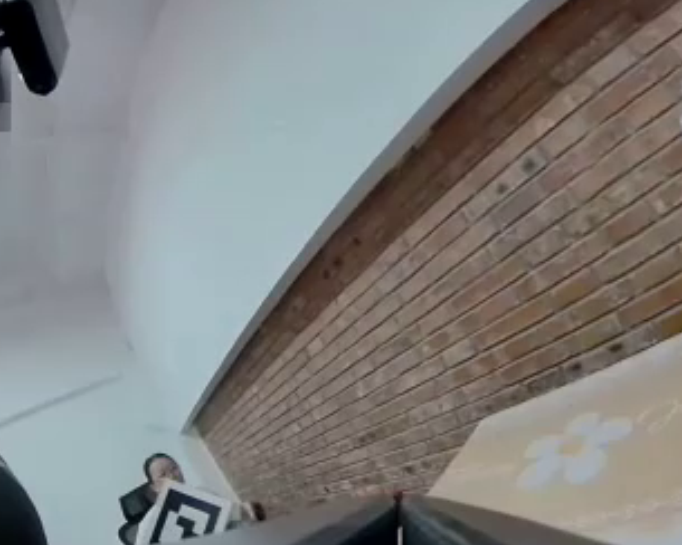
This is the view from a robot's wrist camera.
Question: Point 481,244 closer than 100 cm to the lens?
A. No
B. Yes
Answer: B.

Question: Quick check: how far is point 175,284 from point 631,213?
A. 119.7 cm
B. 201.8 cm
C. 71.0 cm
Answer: B.

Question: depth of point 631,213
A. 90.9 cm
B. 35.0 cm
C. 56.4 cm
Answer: C.

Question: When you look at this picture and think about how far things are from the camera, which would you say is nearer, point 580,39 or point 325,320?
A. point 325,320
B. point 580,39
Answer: B.

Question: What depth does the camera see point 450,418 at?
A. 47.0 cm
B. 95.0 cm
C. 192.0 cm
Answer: B.

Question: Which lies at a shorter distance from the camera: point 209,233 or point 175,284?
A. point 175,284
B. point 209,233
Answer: B.

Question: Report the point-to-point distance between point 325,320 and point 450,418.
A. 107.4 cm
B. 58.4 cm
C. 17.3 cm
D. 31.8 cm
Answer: B.

